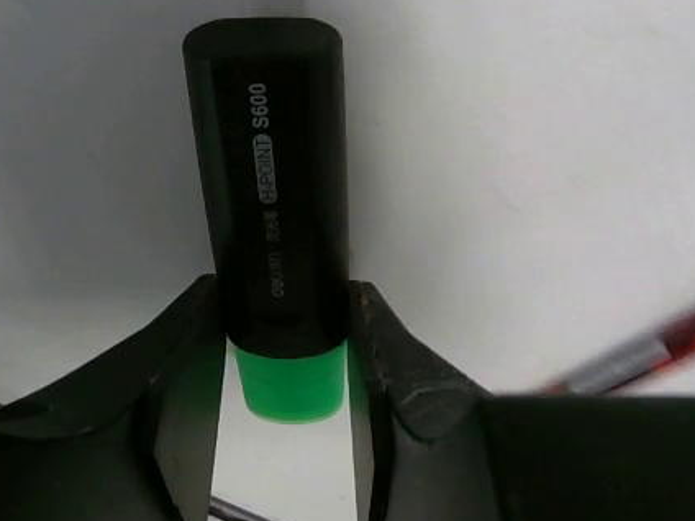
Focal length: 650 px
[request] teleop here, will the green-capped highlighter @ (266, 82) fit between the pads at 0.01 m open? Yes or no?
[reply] No.
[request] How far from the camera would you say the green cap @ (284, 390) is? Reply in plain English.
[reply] The green cap @ (284, 390) appears at a camera distance of 0.149 m.
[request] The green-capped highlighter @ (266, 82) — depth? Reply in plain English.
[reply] From the look of it, the green-capped highlighter @ (266, 82) is 0.097 m from the camera.
